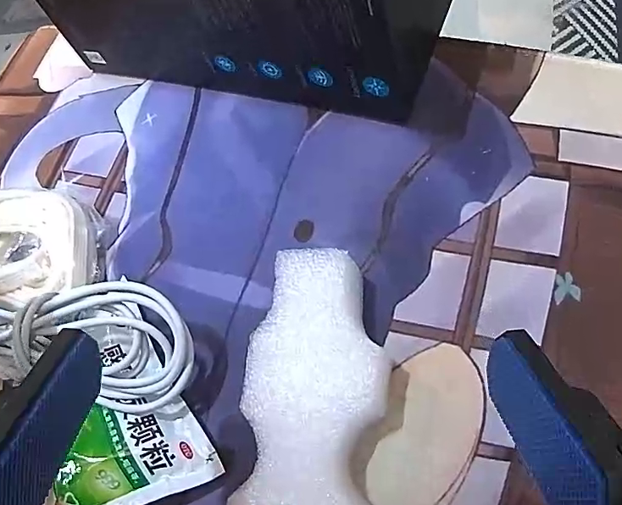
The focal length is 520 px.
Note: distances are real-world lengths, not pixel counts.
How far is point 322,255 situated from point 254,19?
0.083 metres

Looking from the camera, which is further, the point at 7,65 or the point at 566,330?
the point at 7,65

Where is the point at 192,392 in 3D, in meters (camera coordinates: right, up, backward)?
(-0.040, -0.049, -0.171)

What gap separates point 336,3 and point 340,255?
0.246ft

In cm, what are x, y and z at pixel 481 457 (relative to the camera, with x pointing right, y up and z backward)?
(5.0, -6.1, -13.9)

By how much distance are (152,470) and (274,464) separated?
49 mm

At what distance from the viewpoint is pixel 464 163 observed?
17.5 cm

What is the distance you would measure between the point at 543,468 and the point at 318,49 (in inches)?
5.58

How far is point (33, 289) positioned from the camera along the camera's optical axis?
18.6 cm

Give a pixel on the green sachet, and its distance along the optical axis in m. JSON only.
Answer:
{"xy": [123, 463], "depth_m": 0.153}

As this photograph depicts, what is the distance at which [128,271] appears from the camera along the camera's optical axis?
0.642ft

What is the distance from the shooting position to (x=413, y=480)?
14.2 cm

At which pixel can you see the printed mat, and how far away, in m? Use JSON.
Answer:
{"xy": [568, 289], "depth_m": 0.149}

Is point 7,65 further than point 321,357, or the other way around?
point 7,65

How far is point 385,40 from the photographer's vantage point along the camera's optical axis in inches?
5.84

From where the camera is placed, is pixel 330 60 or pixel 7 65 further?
pixel 7 65

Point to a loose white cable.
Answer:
(102, 331)

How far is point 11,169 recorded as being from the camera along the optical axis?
0.242 metres

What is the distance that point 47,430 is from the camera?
84 mm

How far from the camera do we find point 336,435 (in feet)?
0.438
